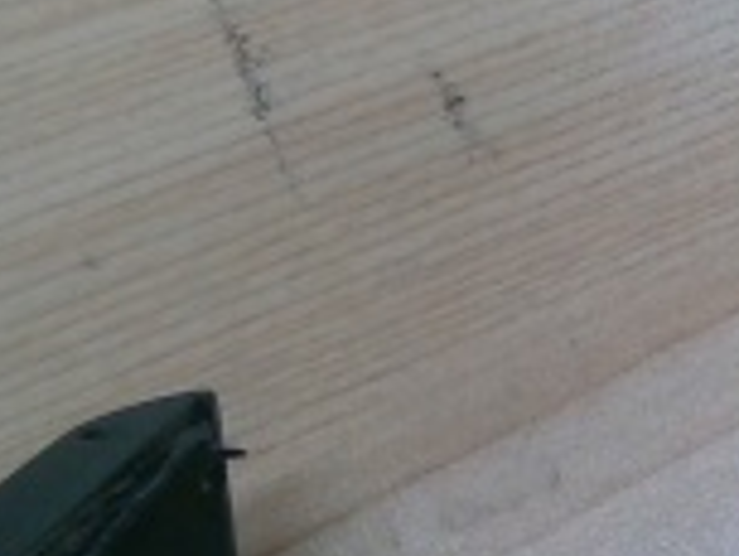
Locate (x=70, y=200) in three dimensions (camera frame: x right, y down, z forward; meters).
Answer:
(-0.033, -0.008, 0.131)

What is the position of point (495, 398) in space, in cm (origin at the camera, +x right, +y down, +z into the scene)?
(1.3, 1.2, 10.7)

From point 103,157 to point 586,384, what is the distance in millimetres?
65

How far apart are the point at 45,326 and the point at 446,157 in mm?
48

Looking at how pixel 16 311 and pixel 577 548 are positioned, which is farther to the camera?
pixel 16 311

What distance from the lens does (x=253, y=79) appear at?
0.448ft

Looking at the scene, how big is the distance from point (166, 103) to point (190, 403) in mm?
61

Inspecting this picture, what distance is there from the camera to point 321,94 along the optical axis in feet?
0.438

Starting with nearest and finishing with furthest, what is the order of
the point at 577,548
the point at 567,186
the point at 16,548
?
the point at 16,548 < the point at 577,548 < the point at 567,186

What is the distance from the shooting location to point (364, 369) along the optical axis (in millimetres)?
111

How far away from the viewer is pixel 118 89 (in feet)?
0.458

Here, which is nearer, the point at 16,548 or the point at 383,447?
the point at 16,548

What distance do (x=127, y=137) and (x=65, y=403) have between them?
0.035m

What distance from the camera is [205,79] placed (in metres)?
0.138

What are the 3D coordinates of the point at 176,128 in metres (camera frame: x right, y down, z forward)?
(-0.022, -0.018, 0.135)

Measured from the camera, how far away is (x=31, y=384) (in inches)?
4.67

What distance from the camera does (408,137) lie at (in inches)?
5.01

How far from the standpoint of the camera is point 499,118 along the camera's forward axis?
12.6 centimetres

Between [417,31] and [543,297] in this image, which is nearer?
[543,297]

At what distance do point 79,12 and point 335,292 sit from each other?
0.187ft

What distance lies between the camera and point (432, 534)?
0.328ft

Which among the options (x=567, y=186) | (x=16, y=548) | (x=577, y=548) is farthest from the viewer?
(x=567, y=186)

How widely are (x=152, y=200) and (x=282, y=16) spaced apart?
31mm
